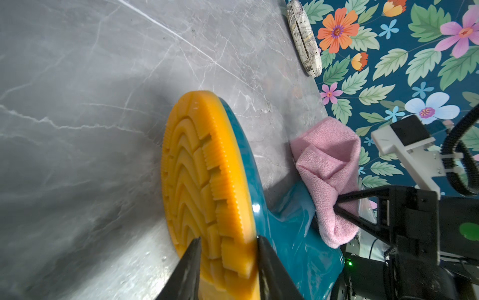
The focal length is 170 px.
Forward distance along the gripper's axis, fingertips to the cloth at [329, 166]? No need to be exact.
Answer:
0.15 metres
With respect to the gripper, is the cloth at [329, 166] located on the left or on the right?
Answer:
Right
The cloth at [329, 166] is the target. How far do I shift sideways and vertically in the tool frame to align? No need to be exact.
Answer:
Right 0.15 metres, then down 0.04 metres
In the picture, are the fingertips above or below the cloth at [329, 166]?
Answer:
Below
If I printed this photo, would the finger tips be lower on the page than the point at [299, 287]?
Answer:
No
